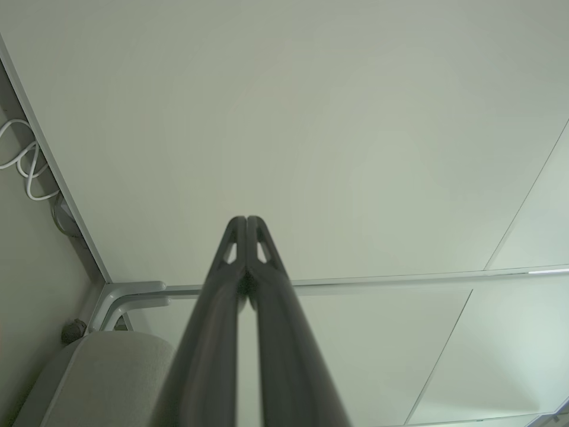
shallower of the spot at (x=388, y=338) and the spot at (x=118, y=369)	the spot at (x=118, y=369)
more remote of the spot at (x=398, y=390) and the spot at (x=323, y=167)	the spot at (x=398, y=390)
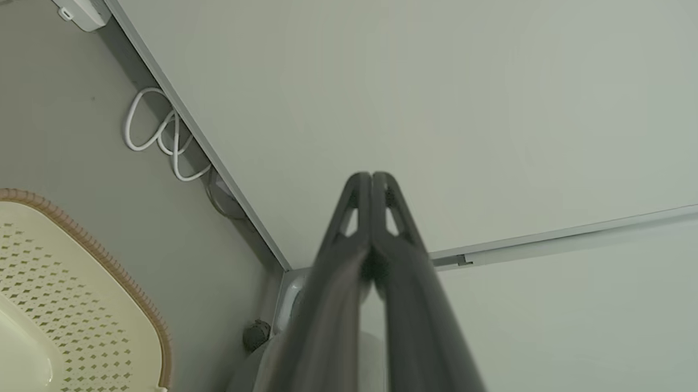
shallower of the spot at (x=480, y=194) and the spot at (x=615, y=76)	the spot at (x=615, y=76)
more remote of the spot at (x=590, y=296) and the spot at (x=508, y=166)	the spot at (x=590, y=296)
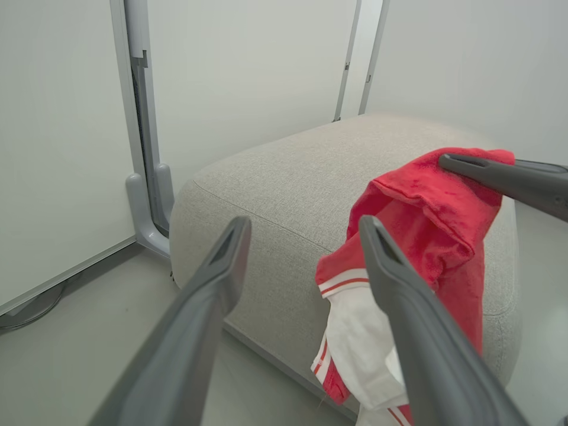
shallower of the spot at (x=208, y=152) and the spot at (x=353, y=67)	the spot at (x=208, y=152)
more remote of the spot at (x=381, y=406) and the spot at (x=404, y=96)	the spot at (x=404, y=96)
